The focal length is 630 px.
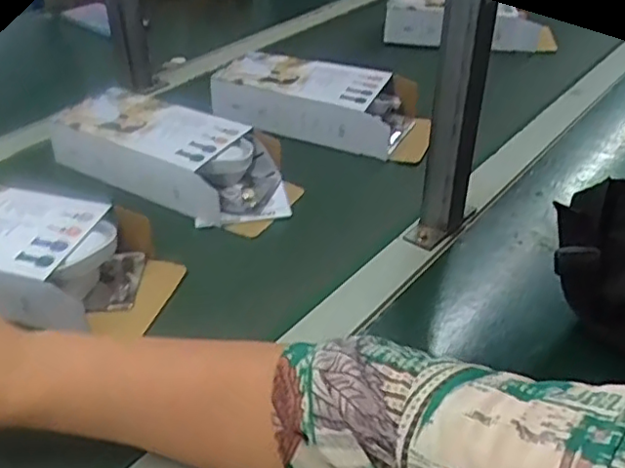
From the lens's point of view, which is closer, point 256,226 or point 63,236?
point 63,236

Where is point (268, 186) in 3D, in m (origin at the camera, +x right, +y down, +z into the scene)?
(-0.043, -0.046, 0.612)

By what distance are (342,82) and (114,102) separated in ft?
0.751

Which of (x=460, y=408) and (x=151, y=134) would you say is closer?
(x=460, y=408)

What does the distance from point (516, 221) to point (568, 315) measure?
134mm

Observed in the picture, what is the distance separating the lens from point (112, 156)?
0.588m

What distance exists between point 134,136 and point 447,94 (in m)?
0.291

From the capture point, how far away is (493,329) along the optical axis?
47.9 centimetres

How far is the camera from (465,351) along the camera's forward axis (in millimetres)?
469

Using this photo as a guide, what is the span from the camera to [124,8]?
66.8 centimetres

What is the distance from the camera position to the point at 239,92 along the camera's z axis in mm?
657

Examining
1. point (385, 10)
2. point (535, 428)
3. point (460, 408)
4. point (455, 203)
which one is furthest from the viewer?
point (385, 10)

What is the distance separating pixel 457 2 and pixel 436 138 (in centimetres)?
10.9

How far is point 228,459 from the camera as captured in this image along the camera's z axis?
353 mm

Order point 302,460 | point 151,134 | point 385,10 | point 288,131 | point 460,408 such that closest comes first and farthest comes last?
point 460,408, point 302,460, point 151,134, point 288,131, point 385,10

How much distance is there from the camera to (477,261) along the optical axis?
0.534m

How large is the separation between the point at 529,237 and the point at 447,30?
0.674 feet

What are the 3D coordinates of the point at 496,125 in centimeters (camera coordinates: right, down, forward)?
(27.7, -16.4, 95.5)

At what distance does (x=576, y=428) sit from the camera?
255 mm

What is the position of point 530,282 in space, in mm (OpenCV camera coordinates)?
(169, 37, 492)

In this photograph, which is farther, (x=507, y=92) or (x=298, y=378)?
(x=507, y=92)

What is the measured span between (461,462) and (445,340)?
20.0 cm

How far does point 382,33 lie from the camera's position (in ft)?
2.662
